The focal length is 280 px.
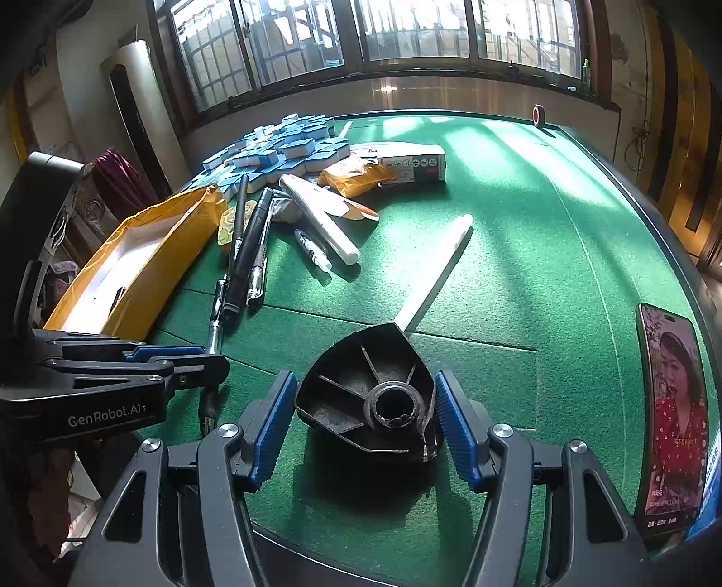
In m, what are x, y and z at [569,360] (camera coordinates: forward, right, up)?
(0.129, 0.125, -0.039)

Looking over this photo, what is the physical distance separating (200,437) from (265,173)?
36.2 centimetres

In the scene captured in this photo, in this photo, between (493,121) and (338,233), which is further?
(493,121)

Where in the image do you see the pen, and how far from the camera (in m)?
(214, 337), 0.180 m

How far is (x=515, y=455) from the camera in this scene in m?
0.060

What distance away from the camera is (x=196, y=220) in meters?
0.255

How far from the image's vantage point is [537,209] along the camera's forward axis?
23.8 centimetres

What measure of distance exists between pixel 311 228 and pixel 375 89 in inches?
51.70

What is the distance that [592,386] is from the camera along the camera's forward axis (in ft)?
0.373

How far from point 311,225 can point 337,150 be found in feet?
0.618

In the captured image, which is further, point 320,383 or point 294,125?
point 294,125

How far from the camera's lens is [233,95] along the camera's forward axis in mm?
1427

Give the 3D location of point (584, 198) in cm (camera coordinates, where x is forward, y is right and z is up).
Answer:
(24.9, 27.7, 12.3)

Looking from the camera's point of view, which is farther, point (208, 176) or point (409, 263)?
point (208, 176)

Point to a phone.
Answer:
(673, 415)

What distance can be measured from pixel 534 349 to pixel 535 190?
0.224 meters

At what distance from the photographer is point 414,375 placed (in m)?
0.121

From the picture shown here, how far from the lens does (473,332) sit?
0.516 ft

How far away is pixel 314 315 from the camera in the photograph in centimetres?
18.7
